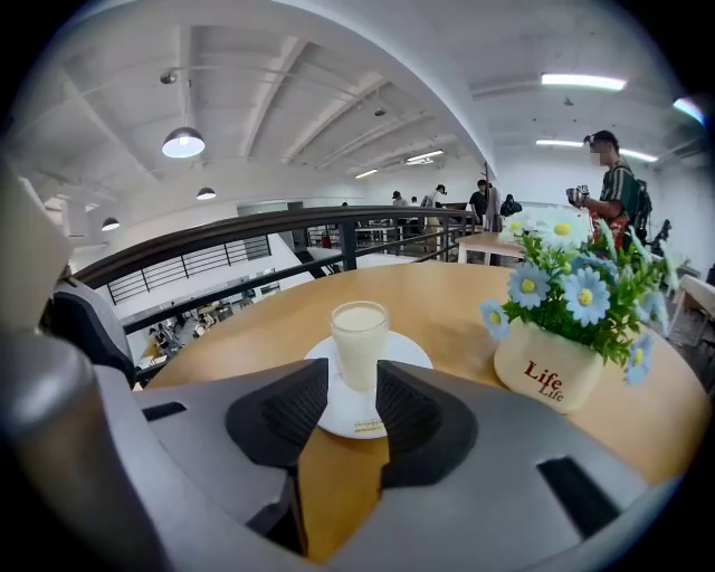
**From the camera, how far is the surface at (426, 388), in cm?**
6.1

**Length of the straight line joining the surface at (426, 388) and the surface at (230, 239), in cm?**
62.6

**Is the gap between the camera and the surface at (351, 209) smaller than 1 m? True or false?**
True

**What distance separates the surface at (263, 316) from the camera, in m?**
0.336

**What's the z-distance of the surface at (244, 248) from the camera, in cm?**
539.7

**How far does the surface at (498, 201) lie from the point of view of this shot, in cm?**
175.6

